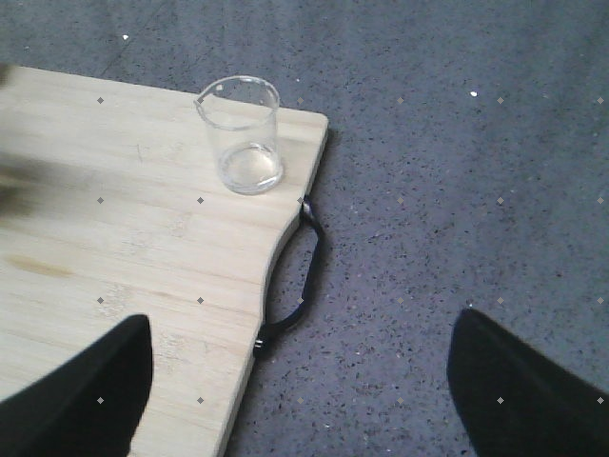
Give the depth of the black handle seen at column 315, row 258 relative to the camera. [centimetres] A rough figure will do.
About 28 cm.
